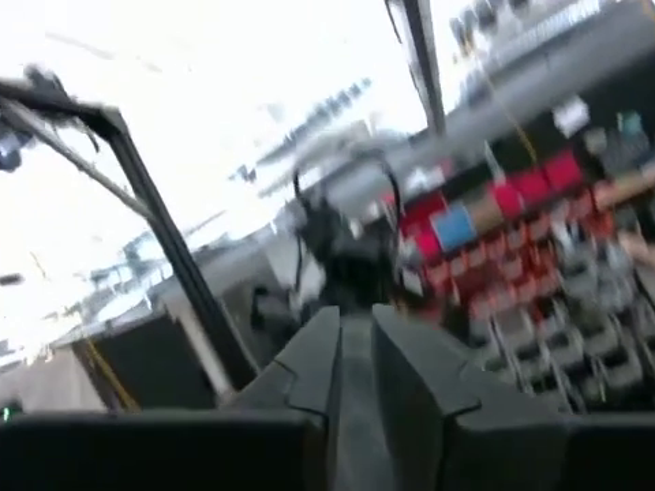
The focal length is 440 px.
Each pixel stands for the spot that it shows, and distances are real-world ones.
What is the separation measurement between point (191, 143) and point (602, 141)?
12.489ft

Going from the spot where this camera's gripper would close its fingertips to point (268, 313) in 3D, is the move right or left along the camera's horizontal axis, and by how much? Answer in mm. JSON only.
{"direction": "left", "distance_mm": 65}

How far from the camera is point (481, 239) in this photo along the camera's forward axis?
2.255 m

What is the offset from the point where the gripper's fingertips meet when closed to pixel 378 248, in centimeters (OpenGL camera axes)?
(4.4, 1.6, -32.9)

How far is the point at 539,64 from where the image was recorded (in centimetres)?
473.9

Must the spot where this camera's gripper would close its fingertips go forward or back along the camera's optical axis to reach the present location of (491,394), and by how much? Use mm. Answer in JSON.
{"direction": "back", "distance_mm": 46}

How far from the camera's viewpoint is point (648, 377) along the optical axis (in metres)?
2.049

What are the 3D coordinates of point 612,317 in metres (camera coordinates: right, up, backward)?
(1.319, -0.333, -2.095)

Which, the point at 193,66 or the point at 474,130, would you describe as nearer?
the point at 193,66

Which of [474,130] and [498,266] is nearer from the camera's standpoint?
[498,266]

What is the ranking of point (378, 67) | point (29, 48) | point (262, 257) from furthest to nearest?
point (262, 257) > point (378, 67) > point (29, 48)

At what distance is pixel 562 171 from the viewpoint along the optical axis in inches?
84.03

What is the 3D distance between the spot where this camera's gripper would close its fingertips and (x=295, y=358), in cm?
3.6

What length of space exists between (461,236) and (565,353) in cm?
74.0

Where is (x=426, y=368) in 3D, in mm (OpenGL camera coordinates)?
(16, -20, -72)

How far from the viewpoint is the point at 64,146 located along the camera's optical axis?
69.4 centimetres

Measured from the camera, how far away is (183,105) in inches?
134.94

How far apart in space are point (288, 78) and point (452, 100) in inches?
84.62

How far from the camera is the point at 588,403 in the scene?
6.961ft

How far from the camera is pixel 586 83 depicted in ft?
15.005

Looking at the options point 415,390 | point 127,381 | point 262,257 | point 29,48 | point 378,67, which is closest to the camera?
point 415,390

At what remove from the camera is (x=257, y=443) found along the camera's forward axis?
0.034 m

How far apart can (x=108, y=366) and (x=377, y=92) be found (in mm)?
3568

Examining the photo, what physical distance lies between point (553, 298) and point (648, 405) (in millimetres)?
612

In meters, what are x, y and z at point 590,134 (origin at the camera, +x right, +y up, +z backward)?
(2.508, 1.065, -4.319)

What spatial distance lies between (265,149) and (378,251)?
455.4 cm

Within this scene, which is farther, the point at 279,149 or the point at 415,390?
the point at 279,149
